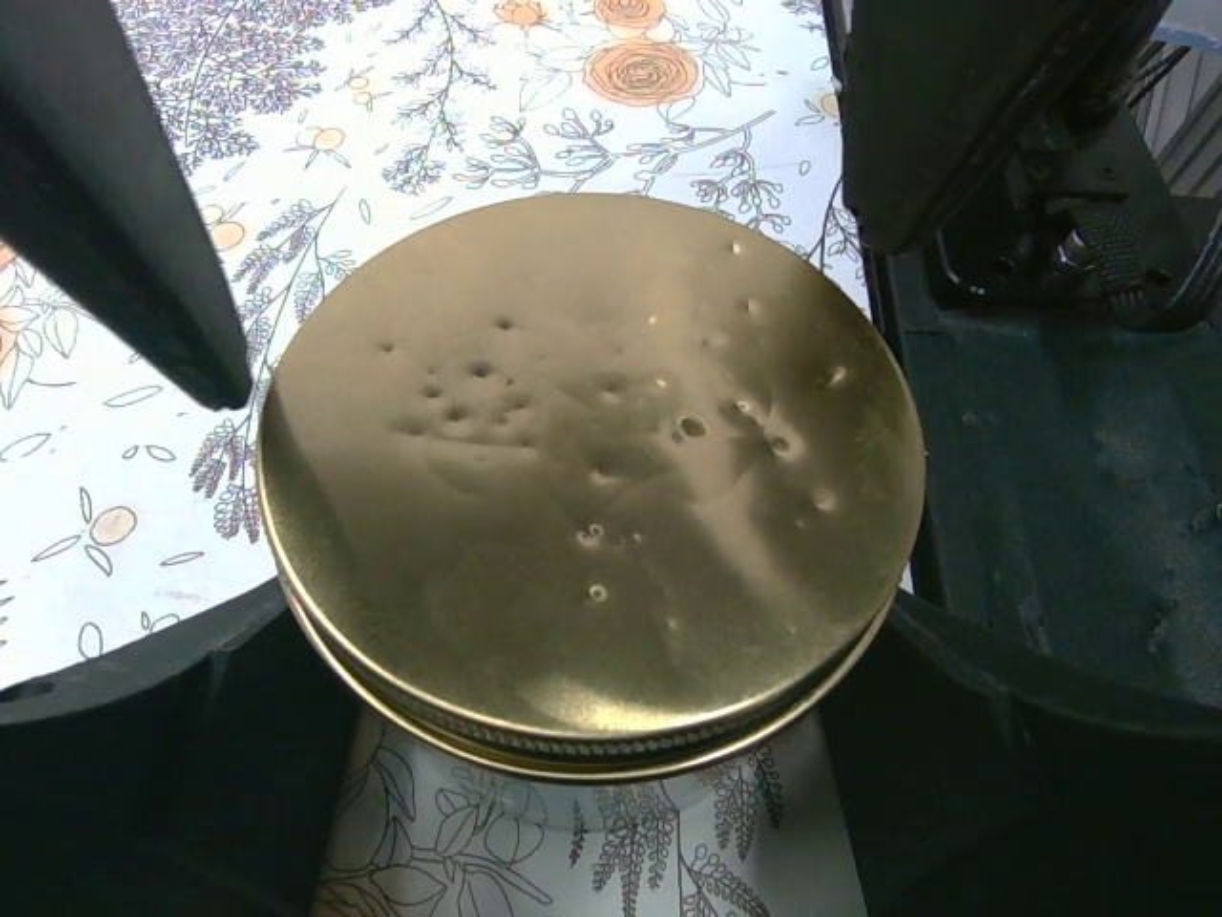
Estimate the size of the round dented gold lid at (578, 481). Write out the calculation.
True size: about 8.0 cm
Edges: (267, 525), (918, 434)
Apparent size = sqrt((918 - 267)^2 + (525 - 434)^2) = 657 px
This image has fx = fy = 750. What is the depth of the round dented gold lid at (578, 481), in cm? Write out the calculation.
Distance = focal length * true size / apparent size = 750 * 8.0 / 657 = 9.1 cm
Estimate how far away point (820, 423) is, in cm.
9.5
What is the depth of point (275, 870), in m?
0.099
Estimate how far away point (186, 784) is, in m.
0.077
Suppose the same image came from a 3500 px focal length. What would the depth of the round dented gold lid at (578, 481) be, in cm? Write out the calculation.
Distance = focal length * true size / apparent size = 3500 * 8.0 / 657 = 42.6 cm
